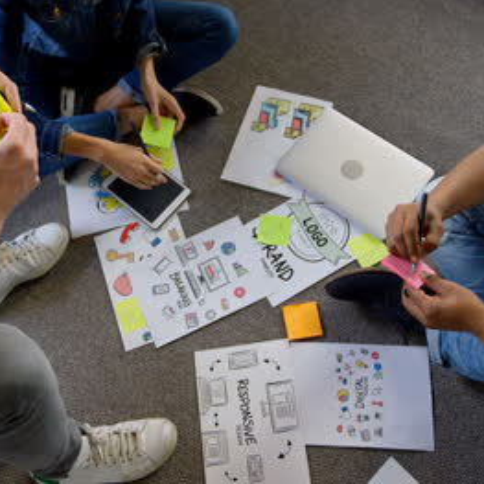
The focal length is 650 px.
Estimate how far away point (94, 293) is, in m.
1.39
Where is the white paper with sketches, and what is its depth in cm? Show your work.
Position in the image: (365, 396)
Endpoints: (295, 378), (431, 413)
Span in pixels = sqrt((431 - 295)**2 + (413 - 378)**2) = 140 px
Physical span ~ 26.7 cm
Distance = focal length * physical span / span in pixels = 650 * 26.7 / 140 = 124.0 cm
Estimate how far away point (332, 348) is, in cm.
128.6
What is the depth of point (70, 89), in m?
1.43
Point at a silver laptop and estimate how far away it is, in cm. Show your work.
Position in the image: (354, 172)
Endpoints: (293, 146), (414, 195)
Span in pixels = sqrt((414 - 293)**2 + (195 - 146)**2) = 131 px
Physical span ~ 28.4 cm
Distance = focal length * physical span / span in pixels = 650 * 28.4 / 131 = 140.9 cm
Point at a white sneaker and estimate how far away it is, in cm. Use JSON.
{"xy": [19, 265], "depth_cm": 136.2}
